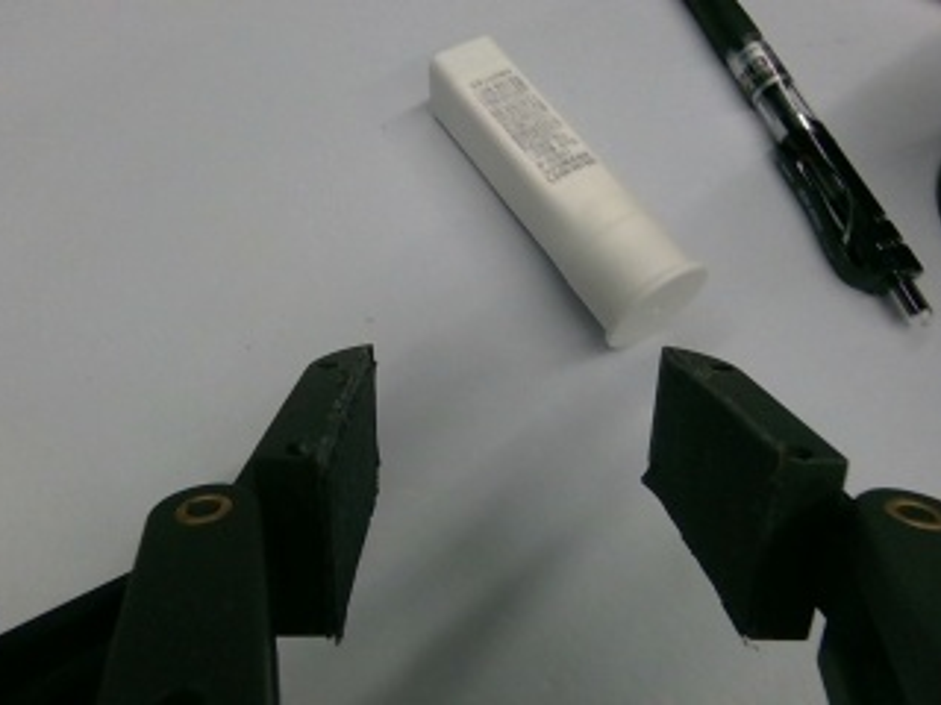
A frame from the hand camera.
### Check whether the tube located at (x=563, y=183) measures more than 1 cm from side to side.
yep

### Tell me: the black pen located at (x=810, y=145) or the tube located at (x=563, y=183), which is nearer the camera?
tube

